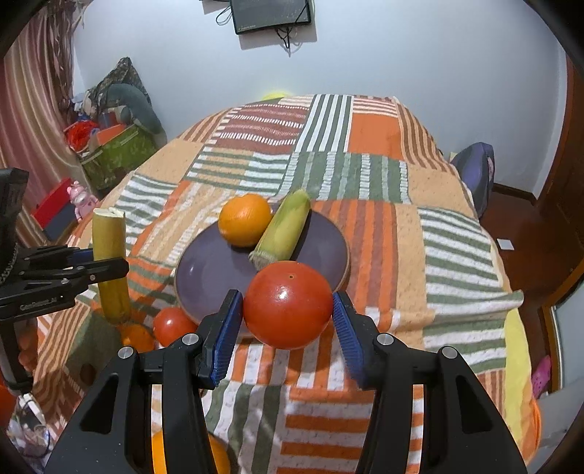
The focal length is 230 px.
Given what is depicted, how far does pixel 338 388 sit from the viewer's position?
5.67 inches

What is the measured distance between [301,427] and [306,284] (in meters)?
0.118

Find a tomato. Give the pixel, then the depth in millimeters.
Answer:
[287, 305], 105 millimeters

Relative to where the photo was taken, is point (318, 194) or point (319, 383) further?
point (318, 194)

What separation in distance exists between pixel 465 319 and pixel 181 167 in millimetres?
530

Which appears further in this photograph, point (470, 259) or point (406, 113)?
point (406, 113)

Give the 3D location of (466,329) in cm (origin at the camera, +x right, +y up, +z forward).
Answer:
(18.3, -8.9, 16.0)

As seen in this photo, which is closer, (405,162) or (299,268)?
(299,268)

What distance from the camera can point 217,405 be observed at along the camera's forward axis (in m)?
0.146

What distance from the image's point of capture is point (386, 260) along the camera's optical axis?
22.7 cm

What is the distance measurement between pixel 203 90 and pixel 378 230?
1389 mm

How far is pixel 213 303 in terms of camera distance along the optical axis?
218mm

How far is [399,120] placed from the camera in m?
0.434

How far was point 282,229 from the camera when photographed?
0.232 meters

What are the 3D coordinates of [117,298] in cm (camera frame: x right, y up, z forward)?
(-15.5, -5.2, 16.1)

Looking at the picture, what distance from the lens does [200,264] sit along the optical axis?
25.7cm

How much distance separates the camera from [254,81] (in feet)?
3.404

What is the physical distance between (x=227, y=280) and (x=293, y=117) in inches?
16.63
